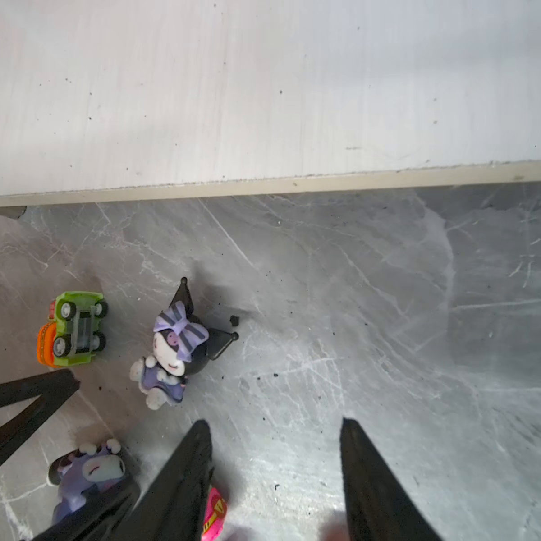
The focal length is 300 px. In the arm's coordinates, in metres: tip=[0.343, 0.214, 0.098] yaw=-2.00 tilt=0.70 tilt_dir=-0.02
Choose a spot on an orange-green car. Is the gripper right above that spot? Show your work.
Orange-green car: at (72, 341)
Where the gripper would land: (319, 380)
Offset right in the image ≈ -0.163 m
Offset up in the image ≈ 0.019 m
Image right, in the arm's axes = (cos(yaw), sin(yaw)) = (cos(-2.00), sin(-2.00)) = (-0.416, -0.909)
Image up, in the arm's axes = (-sin(yaw), cos(yaw)) = (0.909, -0.416)
Move = offset right × image right + offset up × image up = -0.163 × (-0.416, -0.909) + 0.019 × (0.909, -0.416) = (0.085, 0.140) m
New position = tip + move = (0.343, 0.214) + (0.085, 0.140) = (0.428, 0.354) m
Distance to move = √(0.085² + 0.140²) = 0.164 m
Lined up (within 0.02 m)? 0.164 ≥ 0.02, so no
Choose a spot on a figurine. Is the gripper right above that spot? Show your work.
Figurine: at (84, 472)
Where the gripper would land: (319, 380)
Offset right in the image ≈ -0.135 m
Offset up in the image ≈ -0.051 m
Image right, in the arm's axes = (cos(yaw), sin(yaw)) = (cos(-2.00), sin(-2.00)) = (-0.416, -0.909)
Image up, in the arm's axes = (-sin(yaw), cos(yaw)) = (0.909, -0.416)
Move = offset right × image right + offset up × image up = -0.135 × (-0.416, -0.909) + (-0.051) × (0.909, -0.416) = (0.010, 0.144) m
New position = tip + move = (0.343, 0.214) + (0.010, 0.144) = (0.353, 0.358) m
Distance to move = √(0.010² + 0.144²) = 0.144 m
Lined up (within 0.02 m)? 0.144 ≥ 0.02, so no
